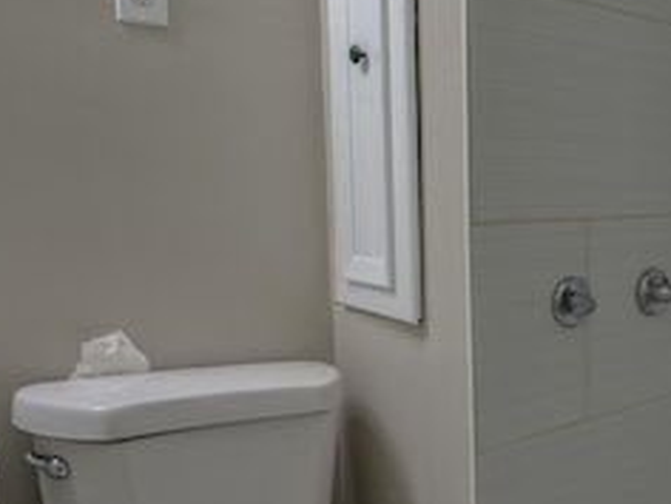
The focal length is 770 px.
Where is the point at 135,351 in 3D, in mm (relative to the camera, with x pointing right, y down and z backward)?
(-291, 159, -1330)

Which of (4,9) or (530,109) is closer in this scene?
(530,109)

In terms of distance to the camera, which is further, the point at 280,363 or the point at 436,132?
the point at 280,363

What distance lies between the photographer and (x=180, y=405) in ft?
3.83

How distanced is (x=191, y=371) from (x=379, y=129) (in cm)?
49

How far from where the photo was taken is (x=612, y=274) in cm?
116

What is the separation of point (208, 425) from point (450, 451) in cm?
35

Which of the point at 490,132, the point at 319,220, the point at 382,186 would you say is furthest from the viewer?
the point at 319,220

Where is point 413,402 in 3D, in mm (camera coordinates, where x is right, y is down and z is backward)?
(128, 240, -1228)

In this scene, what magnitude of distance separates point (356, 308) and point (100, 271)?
0.39 m

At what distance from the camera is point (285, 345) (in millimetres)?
1455

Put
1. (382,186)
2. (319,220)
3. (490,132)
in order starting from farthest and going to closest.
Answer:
(319,220) > (382,186) > (490,132)

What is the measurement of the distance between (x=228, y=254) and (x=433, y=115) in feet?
1.53

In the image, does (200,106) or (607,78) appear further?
(200,106)

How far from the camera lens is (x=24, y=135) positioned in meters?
1.28

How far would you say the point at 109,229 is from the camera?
4.37ft

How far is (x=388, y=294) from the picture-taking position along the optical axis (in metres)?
1.24

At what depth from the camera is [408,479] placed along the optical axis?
1.26 meters

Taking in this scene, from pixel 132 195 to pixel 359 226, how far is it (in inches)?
13.6

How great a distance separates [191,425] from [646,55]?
0.89 meters

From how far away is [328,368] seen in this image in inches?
52.2

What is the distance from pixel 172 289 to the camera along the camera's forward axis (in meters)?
1.37

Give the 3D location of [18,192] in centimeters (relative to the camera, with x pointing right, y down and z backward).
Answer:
(-43, -8, -129)
